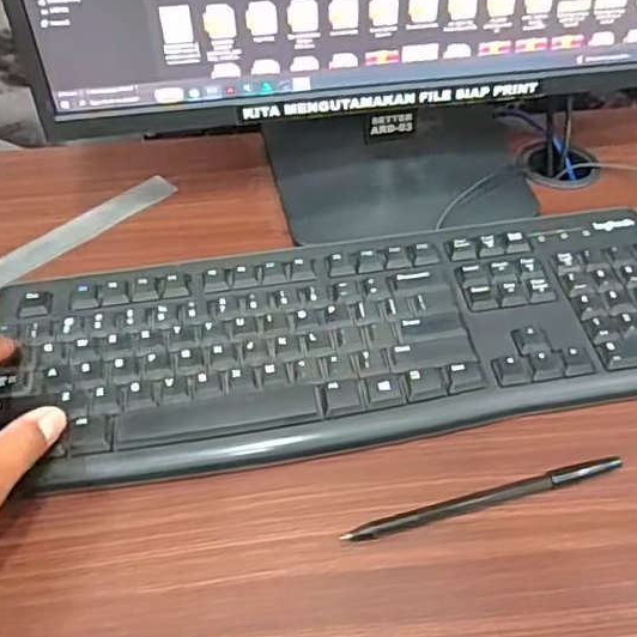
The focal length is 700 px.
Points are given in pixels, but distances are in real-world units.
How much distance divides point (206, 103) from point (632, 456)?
344mm

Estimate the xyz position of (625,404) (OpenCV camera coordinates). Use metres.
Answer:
(0.173, 0.048, 0.397)

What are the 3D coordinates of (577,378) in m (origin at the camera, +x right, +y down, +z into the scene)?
(0.148, 0.034, 0.401)

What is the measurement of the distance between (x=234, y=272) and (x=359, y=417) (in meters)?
0.13

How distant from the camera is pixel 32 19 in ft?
1.38

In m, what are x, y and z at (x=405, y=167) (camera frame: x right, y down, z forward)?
(0.068, -0.119, 0.545)

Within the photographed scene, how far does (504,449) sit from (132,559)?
0.20m

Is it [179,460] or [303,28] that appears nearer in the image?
[179,460]

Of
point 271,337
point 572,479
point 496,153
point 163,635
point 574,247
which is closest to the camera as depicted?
point 163,635

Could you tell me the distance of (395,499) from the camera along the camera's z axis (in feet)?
1.21

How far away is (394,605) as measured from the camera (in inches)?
13.19

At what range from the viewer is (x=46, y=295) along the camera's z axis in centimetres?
45.7

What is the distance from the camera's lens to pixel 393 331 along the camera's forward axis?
42.5 cm

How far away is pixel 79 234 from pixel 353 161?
0.715 feet

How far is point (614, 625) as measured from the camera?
328 millimetres

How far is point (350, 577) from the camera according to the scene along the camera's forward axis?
13.60 inches

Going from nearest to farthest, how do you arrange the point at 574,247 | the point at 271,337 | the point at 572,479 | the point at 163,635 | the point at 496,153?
the point at 163,635
the point at 572,479
the point at 271,337
the point at 574,247
the point at 496,153

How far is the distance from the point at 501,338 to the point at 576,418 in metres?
0.06

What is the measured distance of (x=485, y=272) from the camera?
0.46m

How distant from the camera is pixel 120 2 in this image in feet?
1.38

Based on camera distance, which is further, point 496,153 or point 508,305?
point 496,153

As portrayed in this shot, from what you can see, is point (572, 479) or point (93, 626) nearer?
point (93, 626)

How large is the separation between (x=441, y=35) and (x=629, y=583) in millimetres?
348
